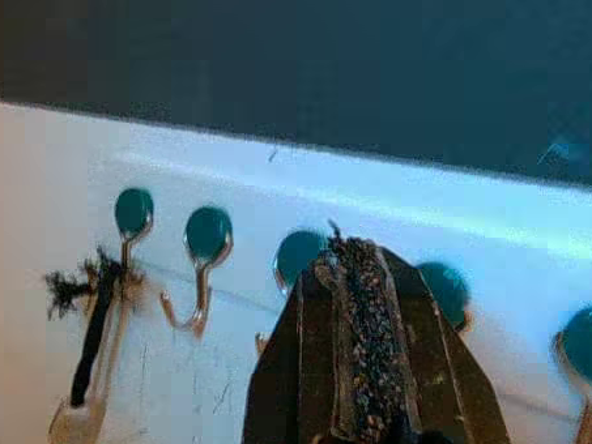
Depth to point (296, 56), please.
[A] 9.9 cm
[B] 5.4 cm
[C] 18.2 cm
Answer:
[C] 18.2 cm
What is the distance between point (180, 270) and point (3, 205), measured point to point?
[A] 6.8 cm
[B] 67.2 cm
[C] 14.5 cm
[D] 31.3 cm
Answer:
[C] 14.5 cm
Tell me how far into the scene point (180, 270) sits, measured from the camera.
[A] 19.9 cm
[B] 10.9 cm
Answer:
[A] 19.9 cm
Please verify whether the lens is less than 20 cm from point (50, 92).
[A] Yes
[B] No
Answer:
[B] No
